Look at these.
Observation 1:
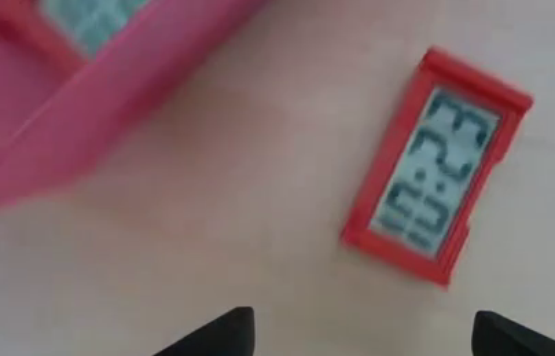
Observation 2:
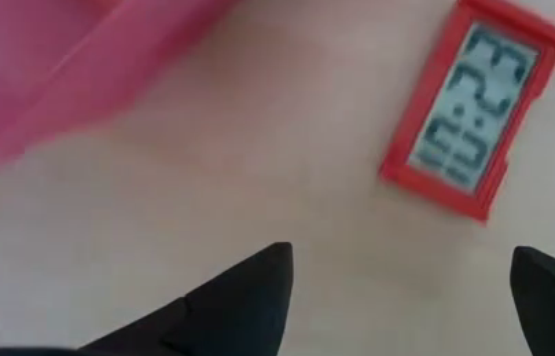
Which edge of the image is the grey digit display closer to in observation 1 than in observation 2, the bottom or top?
bottom
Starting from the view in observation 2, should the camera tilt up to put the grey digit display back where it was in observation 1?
yes
